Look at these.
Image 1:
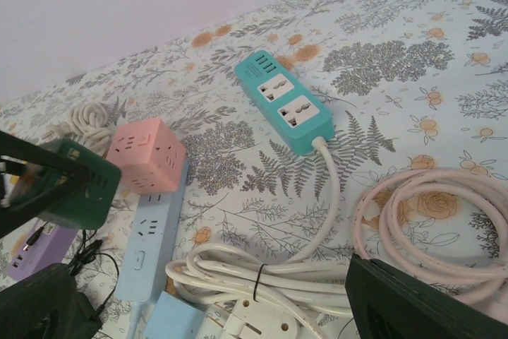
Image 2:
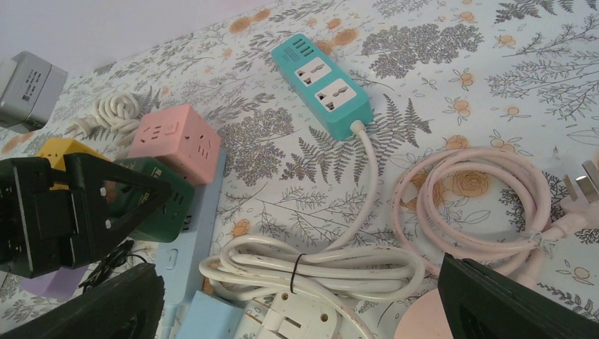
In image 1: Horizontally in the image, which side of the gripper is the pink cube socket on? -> left
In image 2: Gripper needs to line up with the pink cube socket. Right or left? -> left
